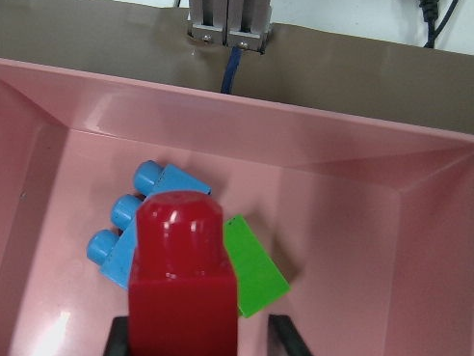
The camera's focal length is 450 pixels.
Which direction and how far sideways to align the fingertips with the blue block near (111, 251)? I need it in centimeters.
Left: 5.4 centimeters
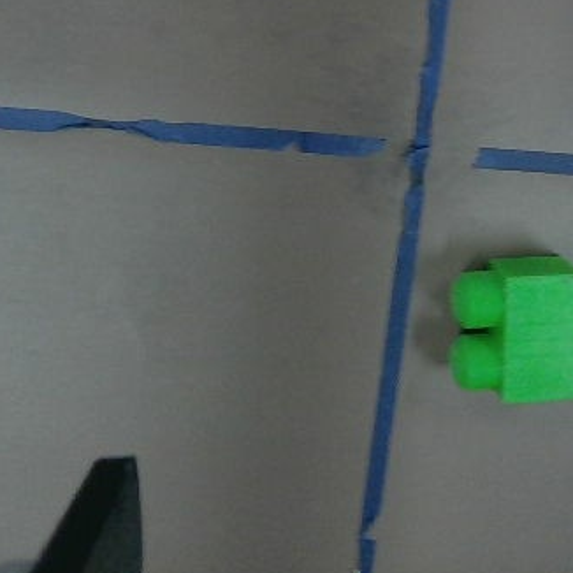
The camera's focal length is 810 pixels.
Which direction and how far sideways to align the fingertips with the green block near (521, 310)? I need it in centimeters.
Right: 7.8 centimeters
